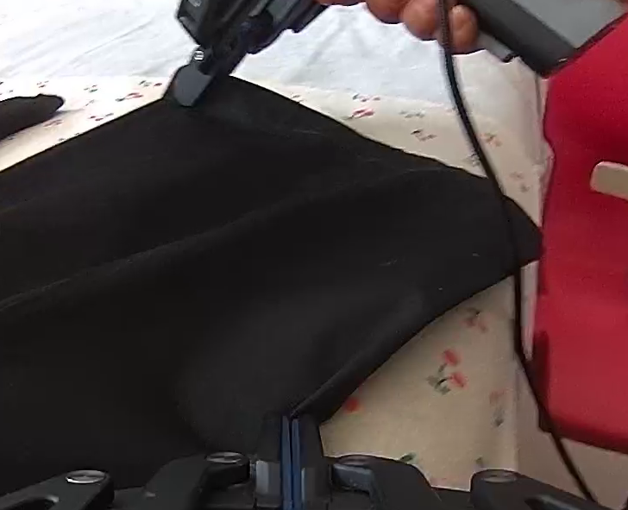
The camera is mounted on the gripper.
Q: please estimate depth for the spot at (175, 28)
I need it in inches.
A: 21.1 inches
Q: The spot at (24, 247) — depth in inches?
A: 8.7 inches
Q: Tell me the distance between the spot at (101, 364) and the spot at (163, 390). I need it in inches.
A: 0.8 inches
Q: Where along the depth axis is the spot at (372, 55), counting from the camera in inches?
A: 17.4 inches
